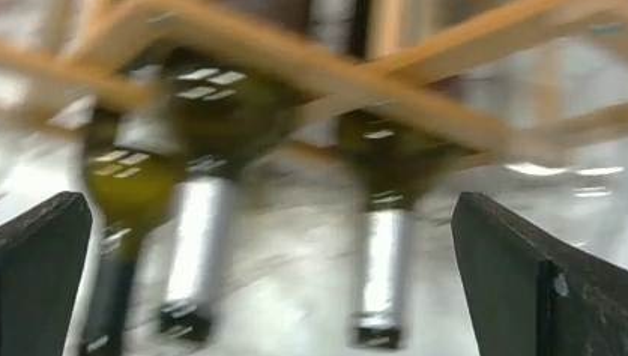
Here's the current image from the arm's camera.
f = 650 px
**What's the camera's distance to the surface at (x=622, y=235)? Give it in centimetres.**
Approximately 40.4 centimeters.

**What's the camera's distance to the surface at (x=281, y=126)? Give it in centimetres.**
Approximately 29.6 centimeters.

**What's the camera's distance to the surface at (x=416, y=263)? Give it in centimetres.**
Approximately 42.2 centimeters.

**What's the camera's distance to the surface at (x=498, y=251)? Give it in centimetres.**
Approximately 12.0 centimeters.

